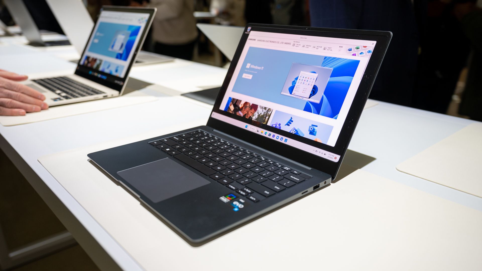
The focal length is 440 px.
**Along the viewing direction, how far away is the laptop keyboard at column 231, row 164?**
around 58.7 centimetres

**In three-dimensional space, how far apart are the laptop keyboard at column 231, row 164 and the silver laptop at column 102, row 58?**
around 56.6 centimetres

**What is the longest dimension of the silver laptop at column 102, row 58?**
around 30.8 centimetres

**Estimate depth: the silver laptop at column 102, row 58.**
around 101.2 centimetres

